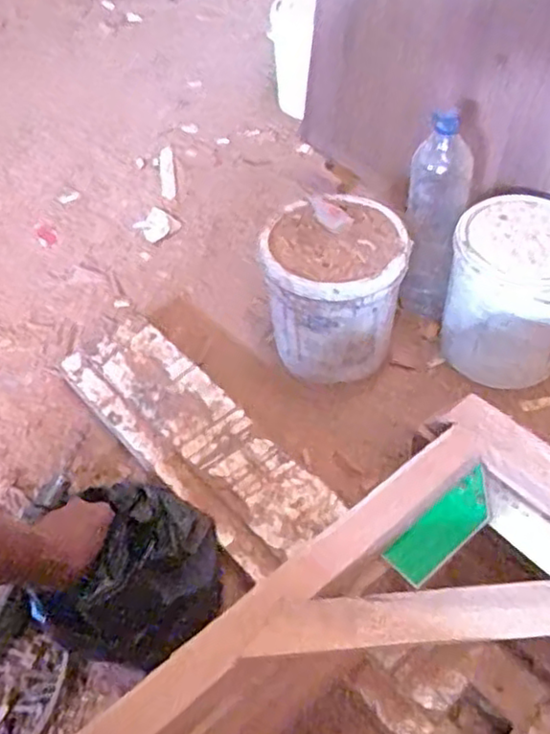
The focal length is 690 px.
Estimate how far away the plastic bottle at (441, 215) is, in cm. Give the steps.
Edges: (451, 109), (422, 317)
True span ≈ 27.8 cm
Apparent span = √((451 - 422)² + (317 - 109)²) = 210 px
Depth = focal length · true span / apparent span = 690 · 27.8 / 210 = 91.3 cm
